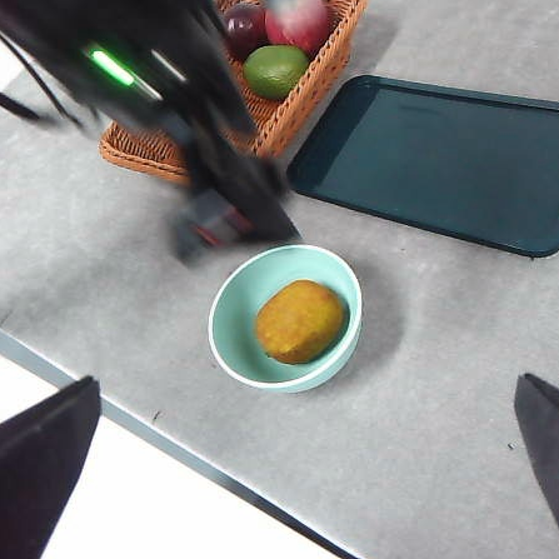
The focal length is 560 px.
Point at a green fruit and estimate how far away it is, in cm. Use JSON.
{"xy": [274, 70], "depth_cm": 58.2}
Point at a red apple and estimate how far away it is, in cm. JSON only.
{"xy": [302, 26], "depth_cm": 59.1}
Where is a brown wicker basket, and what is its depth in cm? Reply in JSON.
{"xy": [288, 120], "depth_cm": 55.1}
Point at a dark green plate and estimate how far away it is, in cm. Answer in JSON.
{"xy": [490, 170], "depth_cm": 50.0}
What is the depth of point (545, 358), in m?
0.40
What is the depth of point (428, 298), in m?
0.46
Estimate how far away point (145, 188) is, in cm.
62.0
